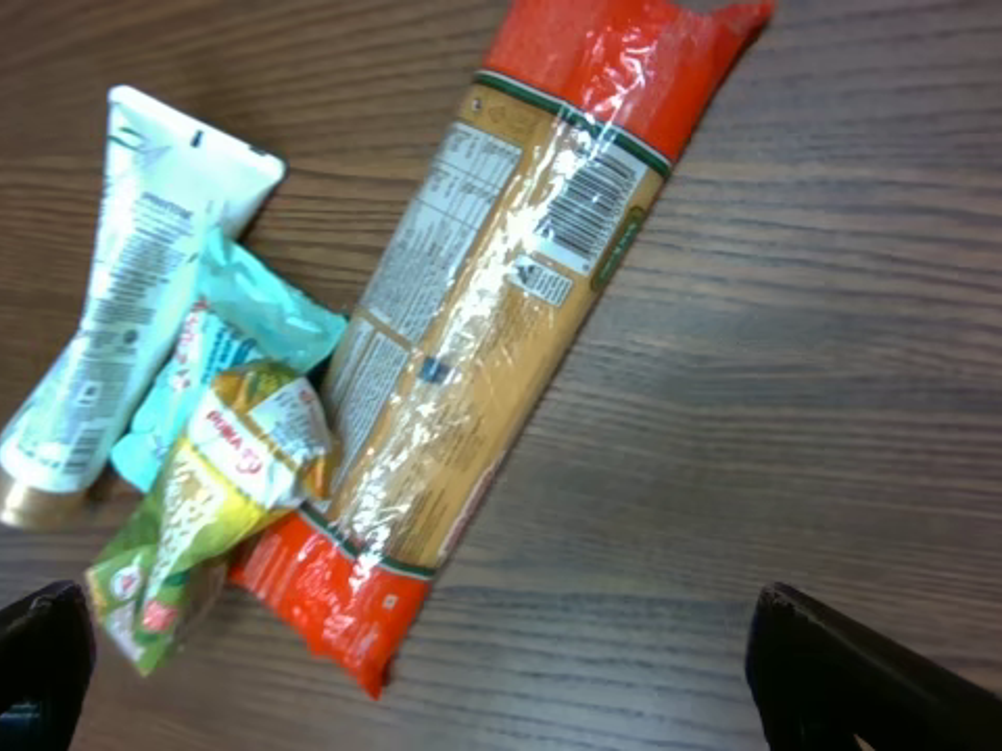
If the tube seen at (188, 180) is struck on the side facing away from the orange-ended packet seen at (602, 74), which way does it get knocked from the camera's view, left or right? Answer: right
Suppose the tube is dragged straight away from the orange-ended packet seen at (602, 74). Which way does it move in the camera's view, left or right? Answer: left
